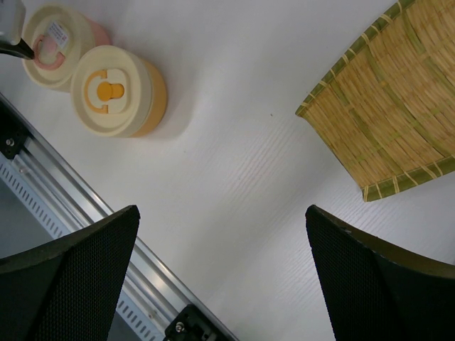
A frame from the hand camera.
To reach the cream lid at pixel (111, 84), the hand has to go left.
Comparing the pink-marked container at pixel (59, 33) with the yellow woven tray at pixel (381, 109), the fingertips are nearer to the yellow woven tray.
